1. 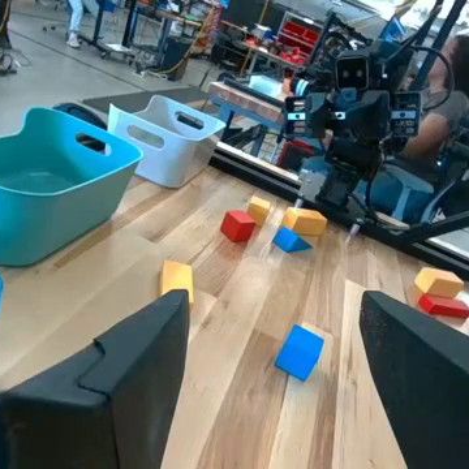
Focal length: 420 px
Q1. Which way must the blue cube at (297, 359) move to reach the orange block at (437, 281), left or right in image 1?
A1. right

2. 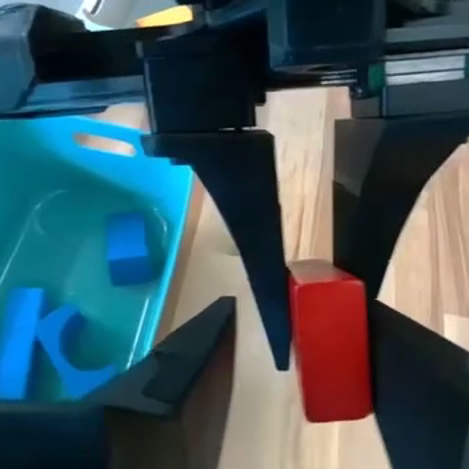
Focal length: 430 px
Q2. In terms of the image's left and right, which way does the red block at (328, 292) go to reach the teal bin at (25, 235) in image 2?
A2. left

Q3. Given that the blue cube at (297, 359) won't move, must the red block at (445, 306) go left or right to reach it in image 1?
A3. left

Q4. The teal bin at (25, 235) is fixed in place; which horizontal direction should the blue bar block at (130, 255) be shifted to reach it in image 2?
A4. left

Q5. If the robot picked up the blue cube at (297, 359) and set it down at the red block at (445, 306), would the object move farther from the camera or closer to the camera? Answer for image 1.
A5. farther

